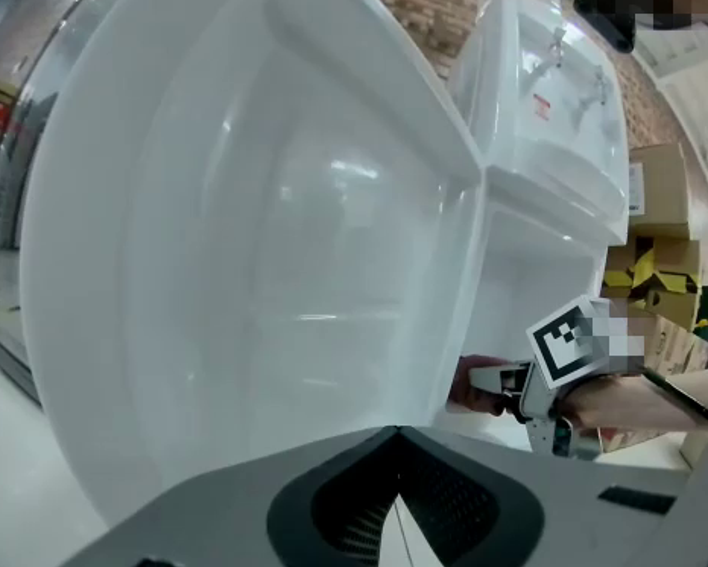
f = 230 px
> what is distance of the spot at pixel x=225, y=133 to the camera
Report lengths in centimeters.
About 8.8 cm
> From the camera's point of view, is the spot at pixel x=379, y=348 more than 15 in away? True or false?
False
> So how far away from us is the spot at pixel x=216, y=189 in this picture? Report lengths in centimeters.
About 9.2 cm
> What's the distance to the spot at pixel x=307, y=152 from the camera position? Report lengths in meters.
About 0.121 m
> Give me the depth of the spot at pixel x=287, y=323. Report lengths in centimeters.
About 13.1 cm
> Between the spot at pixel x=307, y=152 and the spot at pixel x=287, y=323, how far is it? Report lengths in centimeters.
About 9.4 cm
